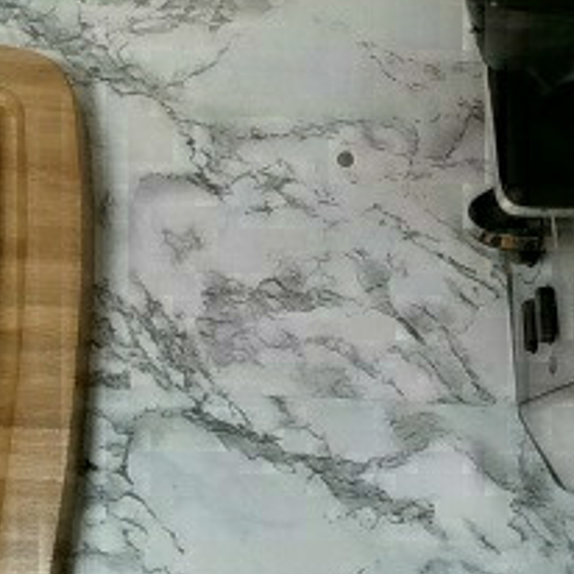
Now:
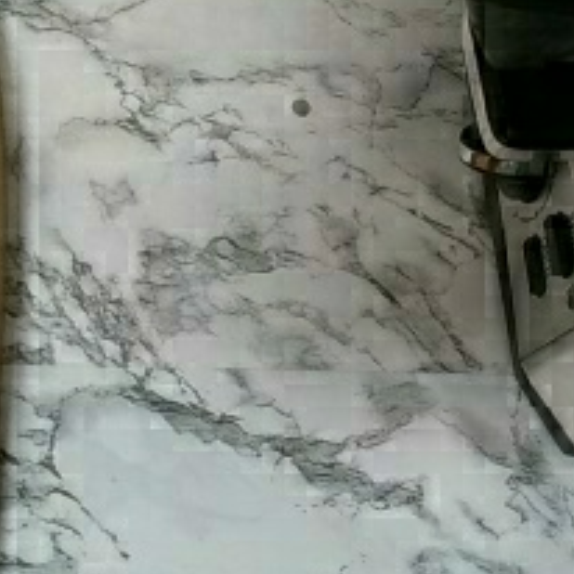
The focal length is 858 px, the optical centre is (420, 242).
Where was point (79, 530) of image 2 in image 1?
[145, 528]
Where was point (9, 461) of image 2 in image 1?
[92, 468]
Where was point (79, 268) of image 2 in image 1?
[152, 306]
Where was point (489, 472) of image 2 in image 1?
[495, 495]
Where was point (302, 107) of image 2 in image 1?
[346, 159]
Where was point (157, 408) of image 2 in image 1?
[211, 427]
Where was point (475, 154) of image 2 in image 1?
[480, 231]
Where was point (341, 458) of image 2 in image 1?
[364, 476]
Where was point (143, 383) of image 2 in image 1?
[201, 405]
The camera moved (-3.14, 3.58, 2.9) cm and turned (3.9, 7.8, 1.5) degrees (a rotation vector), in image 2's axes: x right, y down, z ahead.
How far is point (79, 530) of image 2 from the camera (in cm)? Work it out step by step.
Same point in image 1: (145, 528)
Lens distortion: small
Corrected for the turn = (145, 528) rotated by (-3.9, -7.8, -1.5) degrees = (9, 622)
Disparity in y = 622 − 530 = 92 px
Pixels from centre = 622 − 242 = 380 px
Depth = (focal length × move down − pixels from centre × move ahead) / disparity = (858 × 3.58 − 380 × 2.9) / 92 = (3071.64 − 1102) / 92 = 1969.64 / 92 = 21.4 cm
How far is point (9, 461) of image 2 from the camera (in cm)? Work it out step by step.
Same point in image 1: (92, 468)
Lens distortion: small
Corrected for the turn = (92, 468) rotated by (-3.9, -7.8, -1.5) degrees = (-52, 560)
Disparity in y = 560 − 461 = 99 px
Pixels from centre = 560 − 242 = 318 px
Depth = (focal length × move down − pixels from centre × move ahead) / disparity = (858 × 3.58 − 318 × 2.9) / 99 = (3071.64 − 922.2) / 99 = 2149.44 / 99 = 21.7 cm
